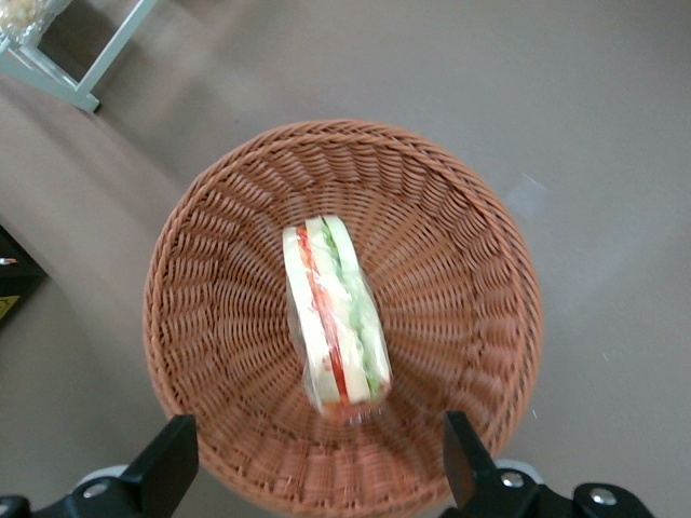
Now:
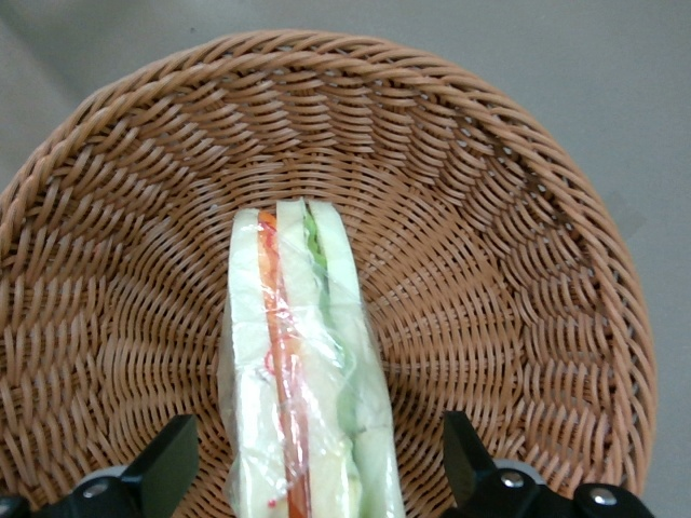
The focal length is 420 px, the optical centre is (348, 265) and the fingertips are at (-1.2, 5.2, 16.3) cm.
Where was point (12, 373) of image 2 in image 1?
[174, 343]
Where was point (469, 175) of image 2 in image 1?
[418, 185]
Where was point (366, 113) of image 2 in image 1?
[349, 159]
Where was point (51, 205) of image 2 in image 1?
[181, 244]
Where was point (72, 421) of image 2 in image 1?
[208, 369]
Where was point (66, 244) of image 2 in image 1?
[190, 265]
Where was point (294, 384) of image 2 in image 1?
[327, 312]
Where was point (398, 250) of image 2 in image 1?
[383, 237]
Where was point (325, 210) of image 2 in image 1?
[334, 222]
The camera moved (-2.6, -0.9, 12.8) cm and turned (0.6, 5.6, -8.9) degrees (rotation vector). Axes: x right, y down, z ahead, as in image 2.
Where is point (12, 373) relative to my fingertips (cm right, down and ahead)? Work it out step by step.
Same point in image 1: (174, 343)
Lens distortion: small
Without the rotation = (174, 343) rotated by (-0.6, -5.6, 8.9) degrees = (112, 319)
Parallax in x = 112 - 12 = 100 px
Pixels from centre = 112 - 348 = -236 px
Depth = (focal length · move right - pixels from centre · move ahead) / parallax = (420 · (-2.6) - (-236) · 12.8) / 100 = (-1092 - (-3020.8)) / 100 = 1928.8 / 100 = 19.3 cm
Right of the camera ≈ -15.6 cm
Down from the camera ≈ 5.0 cm
From the fingertips = (right, down, depth) - fingertips = (-15.6, 5.0, 19.3) - (-1.2, 5.2, 16.3) = (-14.4, -0.2, 3.0) cm
Would closing now pinch that exact spot? no
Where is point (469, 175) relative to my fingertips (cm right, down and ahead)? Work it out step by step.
Same point in image 1: (418, 185)
Lens distortion: small
Without the rotation = (418, 185) rotated by (-0.6, -5.6, 8.9) degrees = (387, 199)
Parallax in x = 387 - 469 = -82 px
Pixels from centre = 387 - 348 = 39 px
Depth = (focal length · move right - pixels from centre · move ahead) / parallax = (420 · (-2.6) - 39 · 12.8) / (-82) = (-1092 - 499.2) / (-82) = -1591.2 / (-82) = 19.4 cm
Right of the camera = (x - centre x) · depth / focal length = (469 - 348) · 19.4 / 420 = 5.6 cm
Down from the camera = (y - centre y) · depth / focal length = (175 - 265) · 19.4 / 420 = -4.2 cm
From the fingertips = (right, down, depth) - fingertips = (5.6, -4.2, 19.4) - (-1.2, 5.2, 16.3) = (6.8, -9.4, 3.1) cm
Would closing now pinch that exact spot? no
